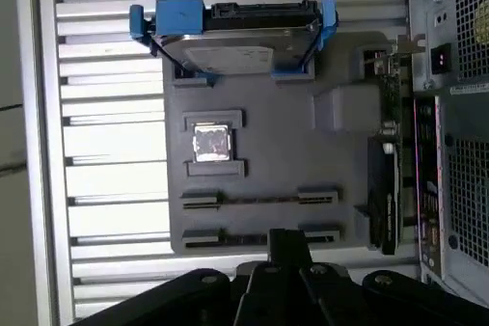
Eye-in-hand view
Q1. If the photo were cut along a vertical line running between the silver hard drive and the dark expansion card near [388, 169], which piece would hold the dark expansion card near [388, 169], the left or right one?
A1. right

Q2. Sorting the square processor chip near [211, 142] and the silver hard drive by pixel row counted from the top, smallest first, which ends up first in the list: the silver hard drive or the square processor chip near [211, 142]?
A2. the silver hard drive

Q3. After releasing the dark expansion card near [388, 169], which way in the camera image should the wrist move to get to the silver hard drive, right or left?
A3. left

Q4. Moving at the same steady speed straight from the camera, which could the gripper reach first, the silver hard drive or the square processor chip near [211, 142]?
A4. the silver hard drive

